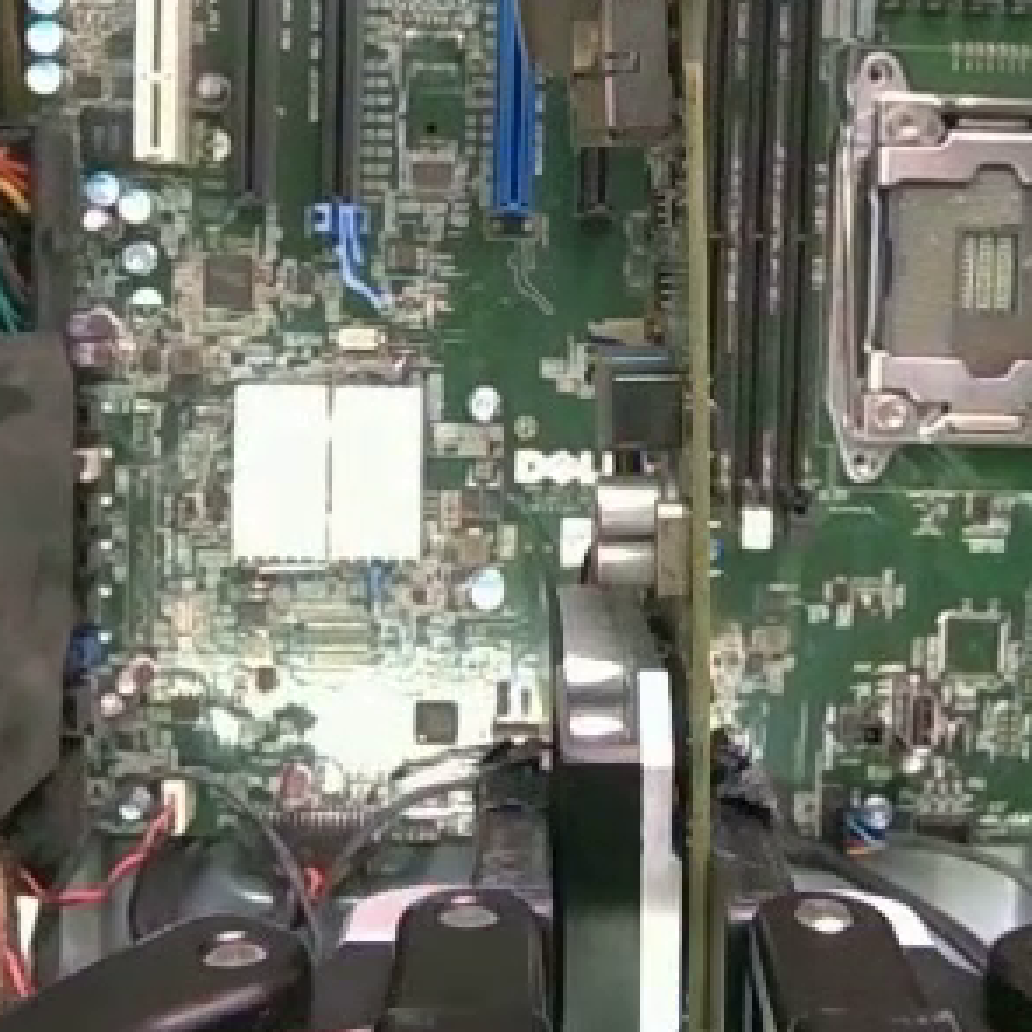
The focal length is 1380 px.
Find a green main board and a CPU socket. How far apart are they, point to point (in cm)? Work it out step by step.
Green main board: at (932, 648), depth ~ 34.2 cm
CPU socket: at (981, 211), depth ~ 33.2 cm
Offset in the image plane ~ 10.8 cm
Depth offset = 34.2 - 33.2 = 1.0 cm
Straight-line distance = sqrt(offset in the image plane**2 + depth offset**2) = sqrt(10.8**2 + 1.0**2) = 10.8 cm
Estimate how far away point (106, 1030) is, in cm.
8.7
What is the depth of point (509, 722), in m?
0.34
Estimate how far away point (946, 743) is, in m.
0.34
